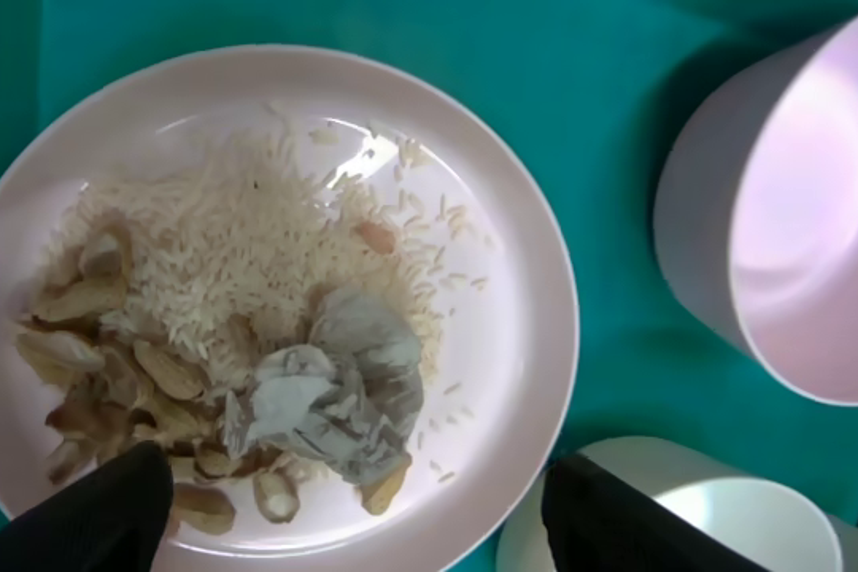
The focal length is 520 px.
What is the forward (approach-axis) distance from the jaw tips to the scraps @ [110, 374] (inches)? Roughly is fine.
approximately 2 inches
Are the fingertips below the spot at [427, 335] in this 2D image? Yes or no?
yes
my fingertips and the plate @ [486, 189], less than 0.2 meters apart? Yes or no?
yes
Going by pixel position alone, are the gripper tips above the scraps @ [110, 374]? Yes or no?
no
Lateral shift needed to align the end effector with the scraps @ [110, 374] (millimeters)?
left: 72 millimeters
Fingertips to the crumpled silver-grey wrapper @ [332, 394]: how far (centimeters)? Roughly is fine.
approximately 2 centimeters
